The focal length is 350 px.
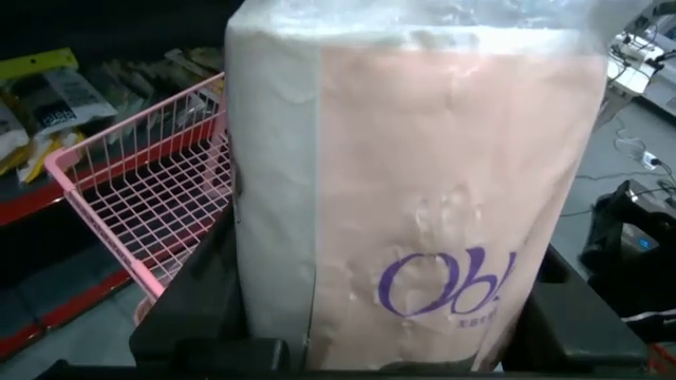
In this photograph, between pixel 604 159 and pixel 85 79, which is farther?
pixel 604 159

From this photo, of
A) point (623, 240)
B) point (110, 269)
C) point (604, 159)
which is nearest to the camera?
point (110, 269)

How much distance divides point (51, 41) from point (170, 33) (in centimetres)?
27.5

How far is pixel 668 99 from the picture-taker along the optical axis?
264.2 cm

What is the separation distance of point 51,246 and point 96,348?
1.006ft

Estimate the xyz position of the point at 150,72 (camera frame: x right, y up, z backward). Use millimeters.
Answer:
(-491, 323, -910)

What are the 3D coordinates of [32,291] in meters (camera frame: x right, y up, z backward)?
(-0.819, -0.263, -0.931)

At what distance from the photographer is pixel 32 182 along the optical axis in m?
0.718

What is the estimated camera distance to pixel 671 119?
9.011 feet

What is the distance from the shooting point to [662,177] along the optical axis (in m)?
2.305

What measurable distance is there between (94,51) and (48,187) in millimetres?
360

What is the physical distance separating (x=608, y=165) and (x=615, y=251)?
102.7 cm

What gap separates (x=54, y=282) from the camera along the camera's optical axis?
3.139ft

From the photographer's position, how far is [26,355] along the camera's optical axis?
2.959ft

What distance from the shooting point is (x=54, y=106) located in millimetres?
708

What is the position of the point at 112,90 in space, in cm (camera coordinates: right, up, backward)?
(-53.9, 25.1, -82.7)

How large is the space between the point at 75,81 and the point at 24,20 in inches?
5.80

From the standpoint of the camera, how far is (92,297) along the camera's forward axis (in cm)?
97.4

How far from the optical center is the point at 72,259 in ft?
3.270

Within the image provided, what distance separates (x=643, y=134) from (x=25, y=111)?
3479 millimetres

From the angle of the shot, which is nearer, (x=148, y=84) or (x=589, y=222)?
(x=148, y=84)

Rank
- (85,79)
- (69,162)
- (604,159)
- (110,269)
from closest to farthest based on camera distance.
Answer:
(69,162) < (85,79) < (110,269) < (604,159)

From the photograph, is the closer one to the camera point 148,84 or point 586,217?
point 148,84
